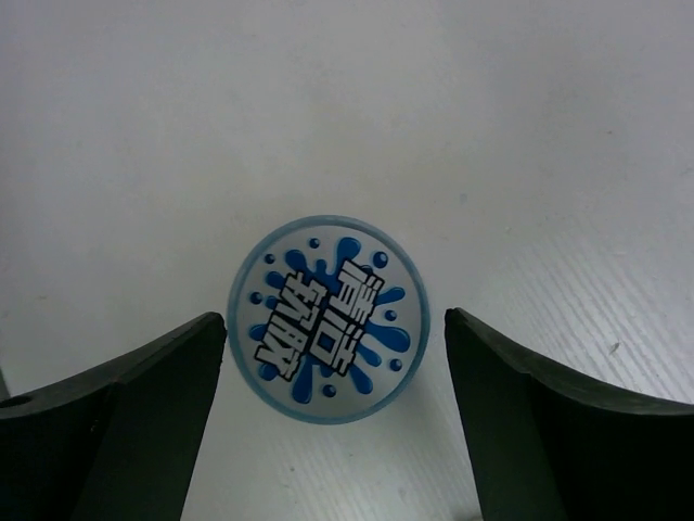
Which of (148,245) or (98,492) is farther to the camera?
(148,245)

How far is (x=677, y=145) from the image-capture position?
0.582 ft

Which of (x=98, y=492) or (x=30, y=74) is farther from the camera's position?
(x=30, y=74)

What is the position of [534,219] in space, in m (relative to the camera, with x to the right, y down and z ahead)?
(0.080, -0.019, 0.185)

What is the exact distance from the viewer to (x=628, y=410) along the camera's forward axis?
0.197ft

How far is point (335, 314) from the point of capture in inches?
5.15

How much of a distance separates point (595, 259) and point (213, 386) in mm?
159

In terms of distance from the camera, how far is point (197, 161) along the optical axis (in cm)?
21.8

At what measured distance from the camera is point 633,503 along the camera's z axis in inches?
2.23

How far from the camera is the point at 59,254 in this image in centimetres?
22.9

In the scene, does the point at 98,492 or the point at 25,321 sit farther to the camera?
the point at 25,321

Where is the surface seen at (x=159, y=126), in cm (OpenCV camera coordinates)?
(-10.0, -7.2, 22.5)

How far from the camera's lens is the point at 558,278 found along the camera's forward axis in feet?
0.592

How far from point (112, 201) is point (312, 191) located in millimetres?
111

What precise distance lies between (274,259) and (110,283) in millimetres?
133

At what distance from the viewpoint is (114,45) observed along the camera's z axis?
0.773ft

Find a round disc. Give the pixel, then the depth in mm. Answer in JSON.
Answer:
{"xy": [331, 317], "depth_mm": 131}

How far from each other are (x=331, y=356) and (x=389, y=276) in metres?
0.030
